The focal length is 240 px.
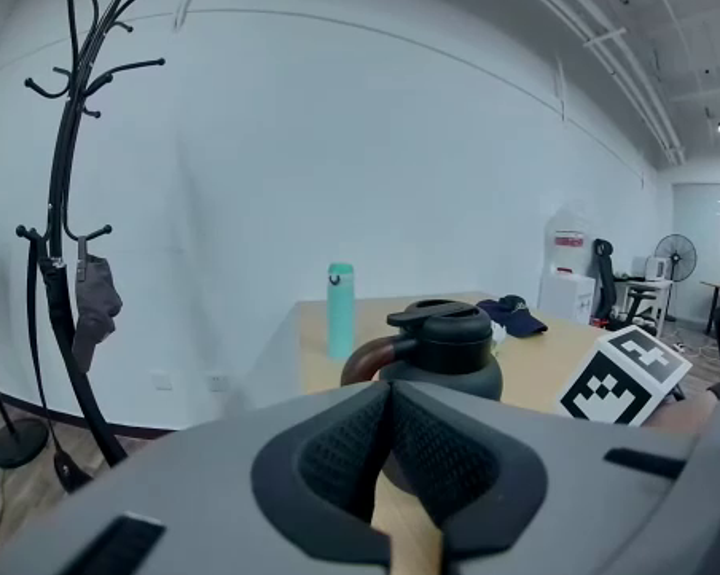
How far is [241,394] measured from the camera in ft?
3.768

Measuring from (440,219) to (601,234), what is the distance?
223.5 centimetres

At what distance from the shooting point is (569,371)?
44.4cm

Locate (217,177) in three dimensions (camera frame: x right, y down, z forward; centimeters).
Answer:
(-62.0, -45.2, 90.8)

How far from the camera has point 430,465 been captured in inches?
3.12

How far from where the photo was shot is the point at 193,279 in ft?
3.198

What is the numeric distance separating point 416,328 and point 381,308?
815 mm

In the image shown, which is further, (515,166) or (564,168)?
(564,168)

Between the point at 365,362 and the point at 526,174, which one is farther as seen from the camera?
the point at 526,174

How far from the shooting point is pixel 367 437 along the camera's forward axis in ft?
0.306

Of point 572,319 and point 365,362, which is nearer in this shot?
point 365,362

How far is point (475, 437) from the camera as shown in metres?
0.062

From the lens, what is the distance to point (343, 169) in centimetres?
104.2

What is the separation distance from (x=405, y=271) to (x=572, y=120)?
225.5 cm

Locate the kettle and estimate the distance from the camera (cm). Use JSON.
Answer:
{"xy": [438, 346], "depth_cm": 21.0}

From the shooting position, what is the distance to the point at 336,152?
101.6cm

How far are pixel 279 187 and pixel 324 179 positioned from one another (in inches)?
7.94

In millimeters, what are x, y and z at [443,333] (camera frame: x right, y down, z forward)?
(75, 43, 209)
